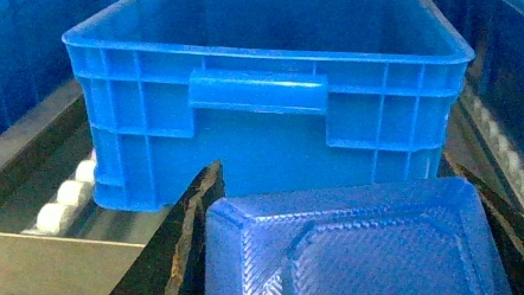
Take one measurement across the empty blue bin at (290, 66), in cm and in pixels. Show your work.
Actual size ≈ 30.1 cm
Endpoints: (83, 91), (467, 45)
Size in the image = √((467 - 83)² + (91 - 45)²) = 387 px
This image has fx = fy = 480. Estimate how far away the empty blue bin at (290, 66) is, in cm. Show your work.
Depth = focal length · actual size / size in the image = 480 · 30.1 / 387 = 37.3 cm
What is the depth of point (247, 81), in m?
0.346
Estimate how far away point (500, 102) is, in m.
0.595
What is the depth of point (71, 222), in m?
0.431
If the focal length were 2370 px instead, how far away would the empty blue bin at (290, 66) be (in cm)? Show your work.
Depth = focal length · actual size / size in the image = 2370 · 30.1 / 387 = 184.3 cm
